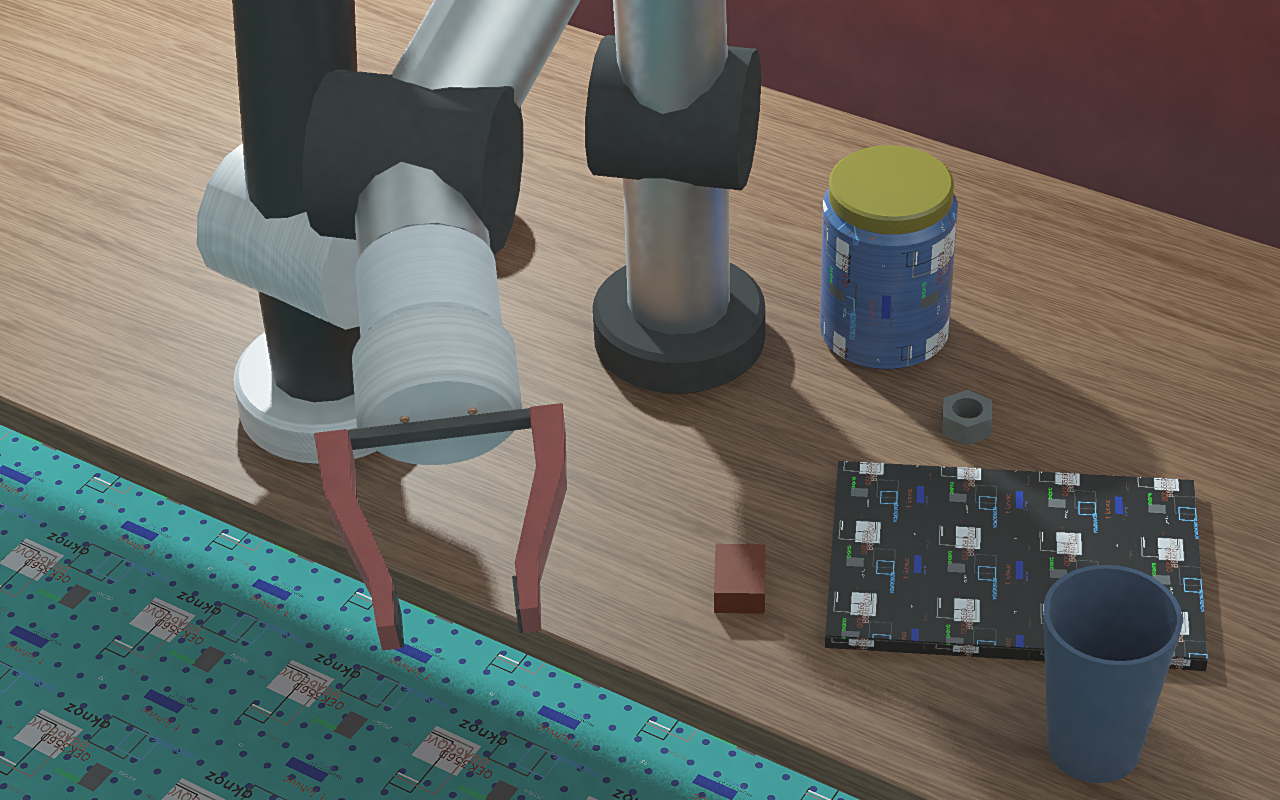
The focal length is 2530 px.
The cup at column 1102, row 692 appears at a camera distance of 1.39 m.
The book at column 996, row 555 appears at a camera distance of 1.58 m.
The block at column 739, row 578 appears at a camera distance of 1.56 m.
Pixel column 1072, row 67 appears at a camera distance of 1.94 m.
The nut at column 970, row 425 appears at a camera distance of 1.66 m.
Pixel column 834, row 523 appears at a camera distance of 1.60 m.
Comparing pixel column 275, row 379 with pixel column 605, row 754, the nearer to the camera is pixel column 275, row 379.
